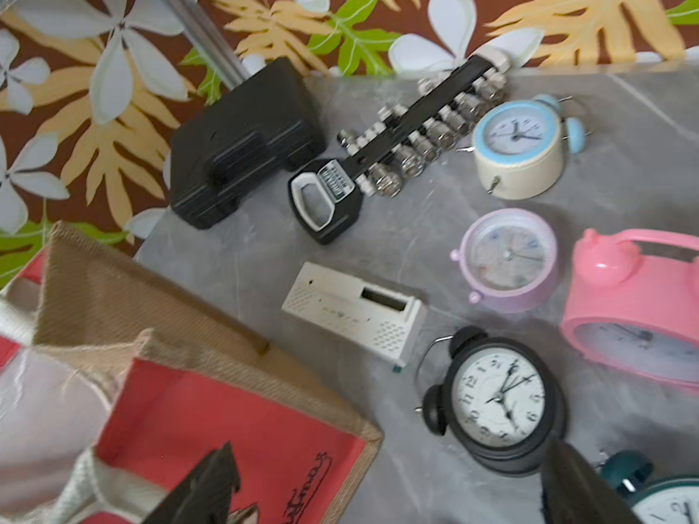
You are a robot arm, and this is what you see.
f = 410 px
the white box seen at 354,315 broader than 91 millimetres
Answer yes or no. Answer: No
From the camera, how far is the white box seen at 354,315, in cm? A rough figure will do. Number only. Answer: 42
